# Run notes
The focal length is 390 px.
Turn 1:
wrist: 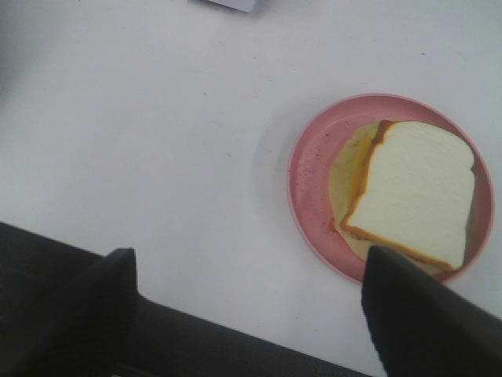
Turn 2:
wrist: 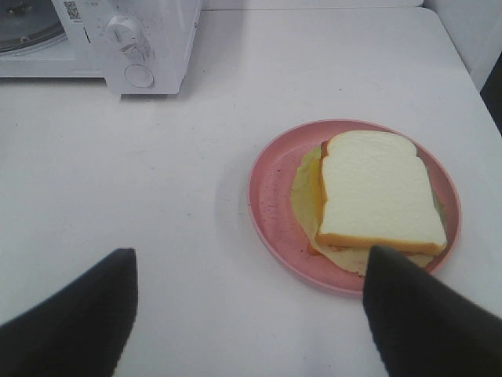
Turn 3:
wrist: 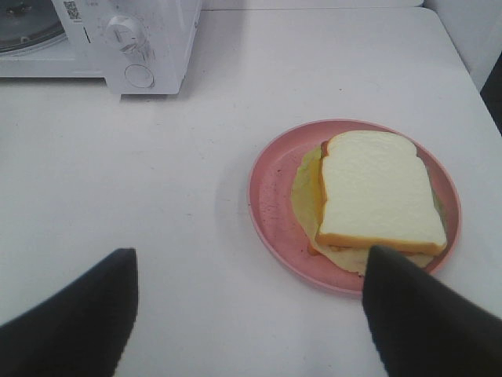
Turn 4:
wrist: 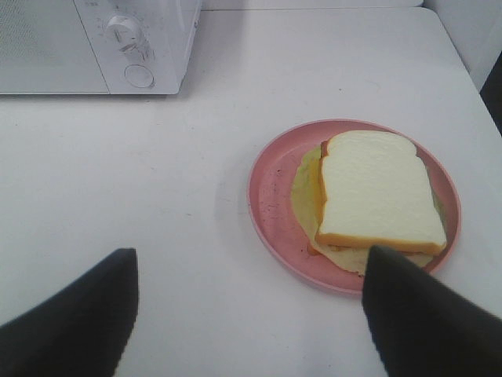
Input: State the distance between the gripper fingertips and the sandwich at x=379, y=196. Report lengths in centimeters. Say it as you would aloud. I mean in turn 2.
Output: twenty-seven centimetres
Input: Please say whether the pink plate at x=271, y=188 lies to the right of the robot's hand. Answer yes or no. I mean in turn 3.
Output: yes
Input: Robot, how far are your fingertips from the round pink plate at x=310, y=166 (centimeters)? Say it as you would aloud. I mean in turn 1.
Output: thirty-one centimetres
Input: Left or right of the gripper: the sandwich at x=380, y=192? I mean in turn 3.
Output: right
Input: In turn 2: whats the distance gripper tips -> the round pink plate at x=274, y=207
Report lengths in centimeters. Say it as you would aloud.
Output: thirty centimetres
